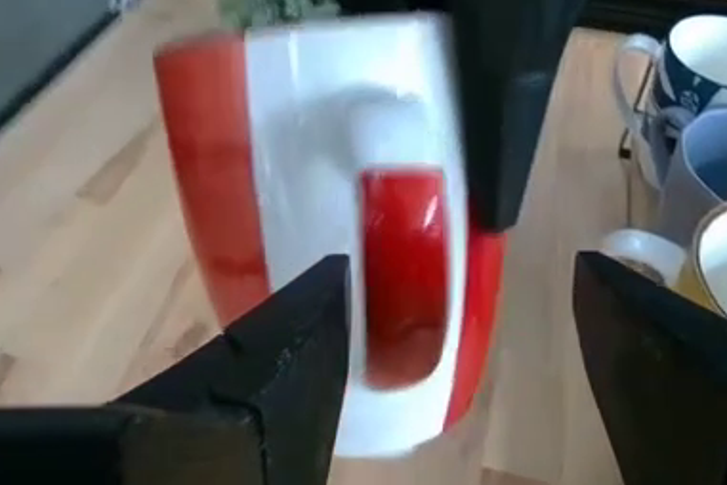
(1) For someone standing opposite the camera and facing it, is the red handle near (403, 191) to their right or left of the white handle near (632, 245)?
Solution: right
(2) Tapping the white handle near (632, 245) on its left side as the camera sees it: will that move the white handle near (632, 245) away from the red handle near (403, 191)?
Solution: yes
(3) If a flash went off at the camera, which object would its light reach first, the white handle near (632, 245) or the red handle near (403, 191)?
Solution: the red handle
